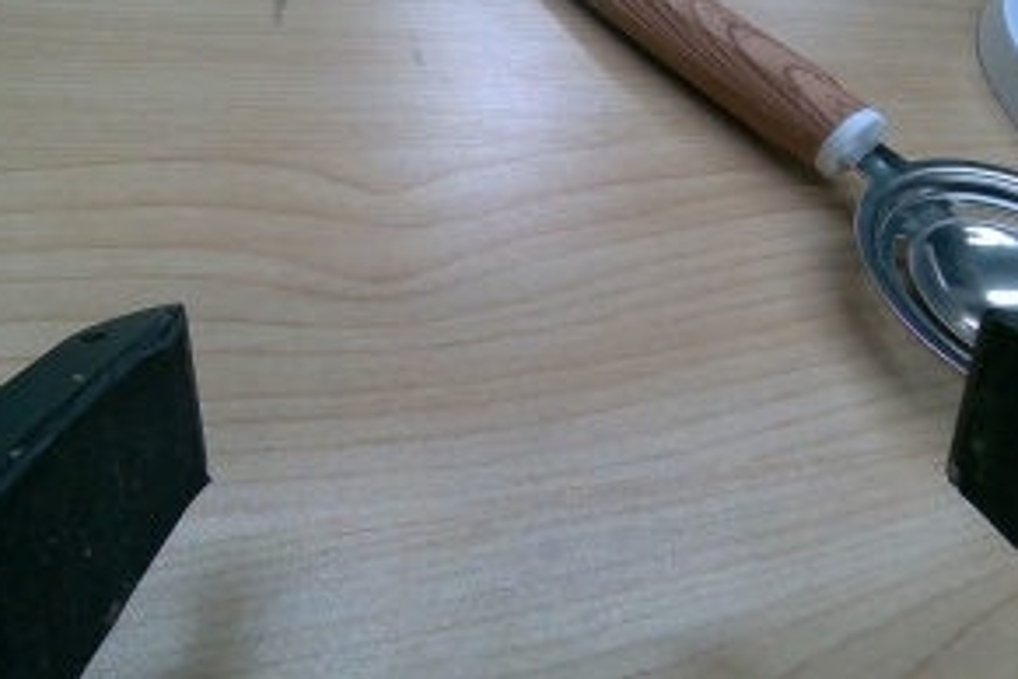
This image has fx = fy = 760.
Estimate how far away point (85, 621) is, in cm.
6.7
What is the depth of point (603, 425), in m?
0.13
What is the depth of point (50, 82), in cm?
17.0
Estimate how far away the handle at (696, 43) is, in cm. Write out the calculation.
Actual size ≈ 1.8 cm
Opposite edges: (679, 71), (721, 7)
Apparent size = √((721 − 679)² + (71 − 7)²) = 77 px
Depth = focal length × actual size ÷ apparent size = 760 × 1.8 ÷ 77 = 17.8 cm
